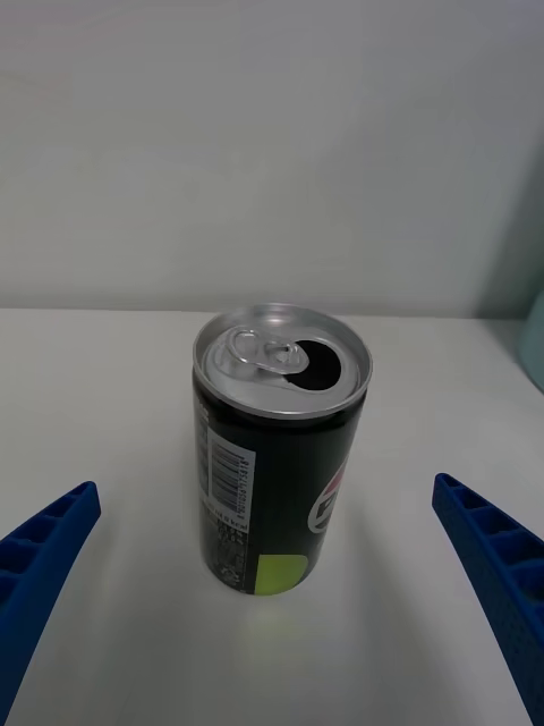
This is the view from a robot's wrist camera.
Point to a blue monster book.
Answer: No blue monster book in view, so I can't say.
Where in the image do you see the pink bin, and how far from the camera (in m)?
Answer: This photo doesn't show any pink bin.
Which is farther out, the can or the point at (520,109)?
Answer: The more distant is the point at (520,109).
